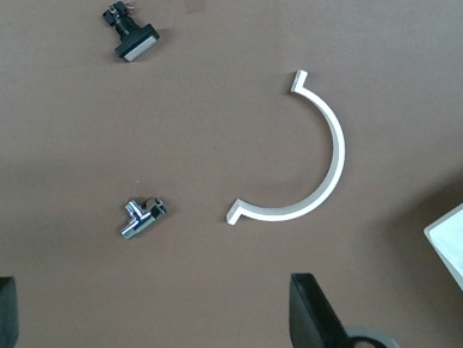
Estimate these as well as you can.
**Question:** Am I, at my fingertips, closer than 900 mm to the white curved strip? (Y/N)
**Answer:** Y

